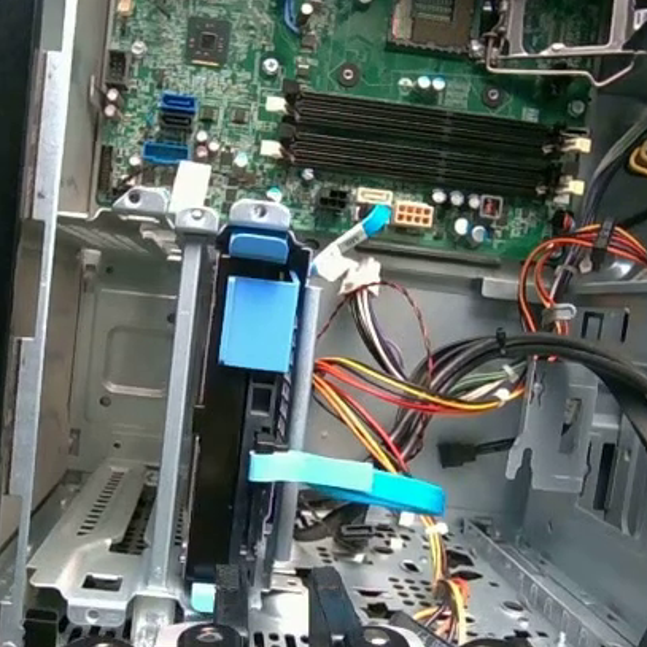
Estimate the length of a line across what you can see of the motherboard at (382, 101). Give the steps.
Actual size ≈ 24.1 cm
Opposite edges: (105, 66), (581, 126)
Size in pixels = √((581 − 105)² + (126 − 66)²) = 480 px
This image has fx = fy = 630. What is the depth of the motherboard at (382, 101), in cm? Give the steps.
Distance from the camera = focal length × actual size ÷ size in pixels = 630 × 24.1 ÷ 480 = 31.6 cm
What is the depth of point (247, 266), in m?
0.184
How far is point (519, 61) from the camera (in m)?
0.310
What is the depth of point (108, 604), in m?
0.188
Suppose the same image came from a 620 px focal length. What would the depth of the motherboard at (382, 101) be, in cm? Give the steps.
Distance from the camera = focal length × actual size ÷ size in pixels = 620 × 24.1 ÷ 480 = 31.1 cm
